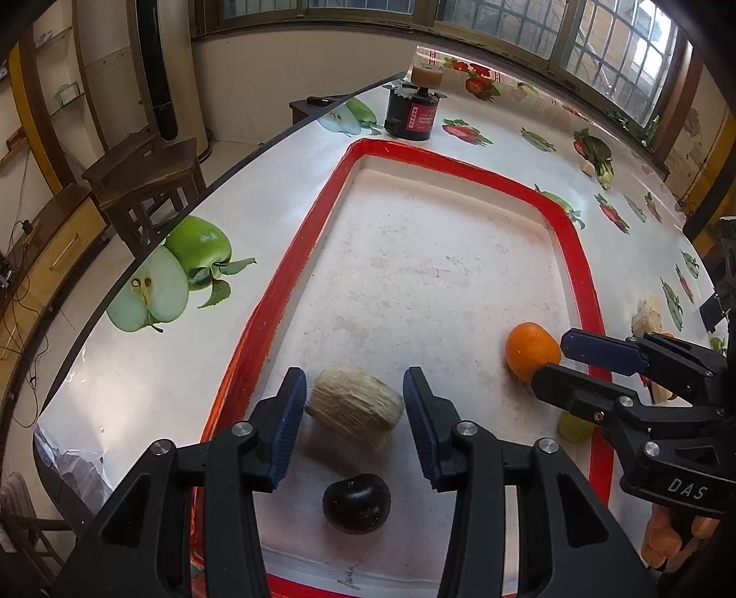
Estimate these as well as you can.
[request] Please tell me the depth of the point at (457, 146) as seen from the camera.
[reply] 296 mm
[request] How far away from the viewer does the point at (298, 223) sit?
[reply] 193 mm
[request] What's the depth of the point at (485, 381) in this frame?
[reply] 143 mm
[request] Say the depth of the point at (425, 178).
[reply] 232 mm
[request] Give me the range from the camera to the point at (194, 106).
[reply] 1245 mm
